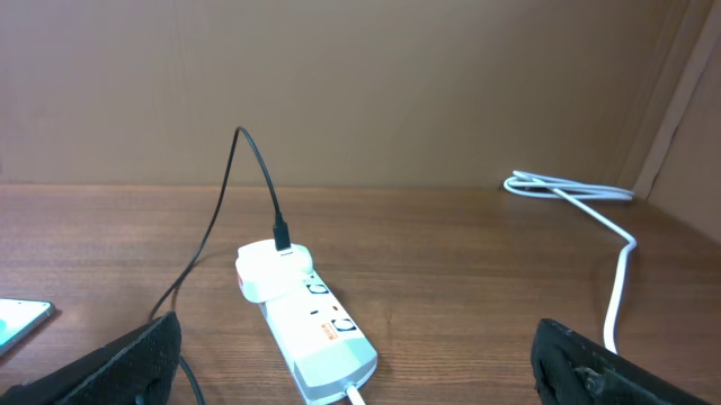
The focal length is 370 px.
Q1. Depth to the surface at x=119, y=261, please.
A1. 42.6 centimeters

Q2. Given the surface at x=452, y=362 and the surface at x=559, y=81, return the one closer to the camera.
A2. the surface at x=452, y=362

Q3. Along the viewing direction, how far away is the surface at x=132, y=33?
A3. 52.6 centimeters

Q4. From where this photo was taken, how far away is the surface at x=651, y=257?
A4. 47.0 centimeters

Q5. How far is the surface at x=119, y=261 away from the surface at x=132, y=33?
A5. 33.5 centimeters

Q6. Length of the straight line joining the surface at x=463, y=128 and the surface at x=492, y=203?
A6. 13.3 centimeters

